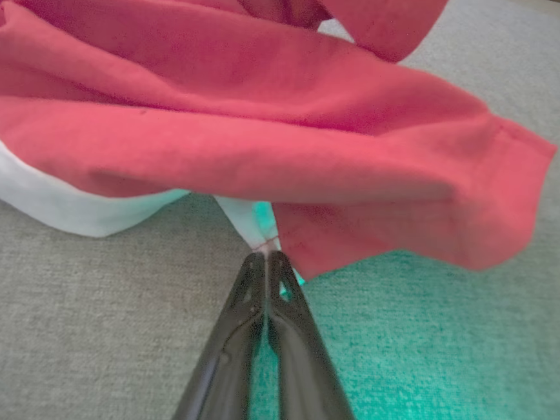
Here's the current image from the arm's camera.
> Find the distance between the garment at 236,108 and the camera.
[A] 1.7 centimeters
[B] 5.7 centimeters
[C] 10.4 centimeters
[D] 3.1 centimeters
C
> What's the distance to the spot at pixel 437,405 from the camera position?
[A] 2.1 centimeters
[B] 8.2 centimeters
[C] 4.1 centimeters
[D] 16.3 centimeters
B
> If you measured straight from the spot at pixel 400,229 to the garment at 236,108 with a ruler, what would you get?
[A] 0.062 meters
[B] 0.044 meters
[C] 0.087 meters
A
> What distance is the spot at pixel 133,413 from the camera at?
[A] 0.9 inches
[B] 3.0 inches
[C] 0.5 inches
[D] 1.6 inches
B
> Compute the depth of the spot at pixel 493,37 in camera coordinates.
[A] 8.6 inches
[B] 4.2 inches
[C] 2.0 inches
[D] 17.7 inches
A
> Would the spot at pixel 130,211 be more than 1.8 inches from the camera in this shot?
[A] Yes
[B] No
A
